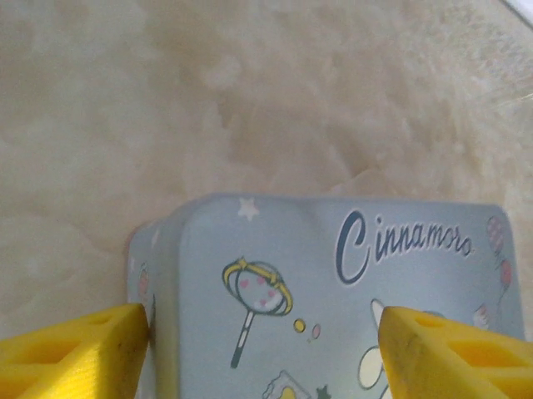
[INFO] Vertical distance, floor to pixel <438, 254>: 8 cm
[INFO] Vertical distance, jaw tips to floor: 7 cm
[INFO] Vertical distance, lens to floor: 15 cm
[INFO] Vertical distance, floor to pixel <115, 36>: 0 cm
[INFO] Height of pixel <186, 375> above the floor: 7 cm
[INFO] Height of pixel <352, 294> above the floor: 7 cm
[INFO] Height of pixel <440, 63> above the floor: 0 cm
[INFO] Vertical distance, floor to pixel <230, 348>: 7 cm
